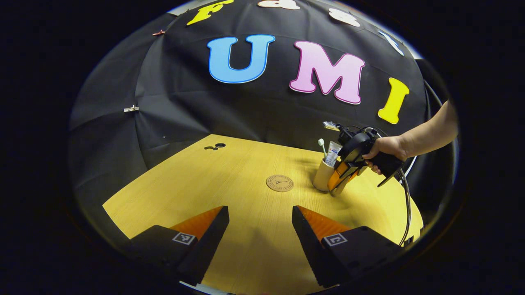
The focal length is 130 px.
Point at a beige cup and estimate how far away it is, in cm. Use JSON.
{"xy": [322, 176], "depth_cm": 36.4}
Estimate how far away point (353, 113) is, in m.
0.511
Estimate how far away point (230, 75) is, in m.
0.488
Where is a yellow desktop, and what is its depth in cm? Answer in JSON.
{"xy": [229, 180], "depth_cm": 39.2}
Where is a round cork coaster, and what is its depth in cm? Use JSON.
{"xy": [279, 183], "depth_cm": 40.3}
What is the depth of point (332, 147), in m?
0.345
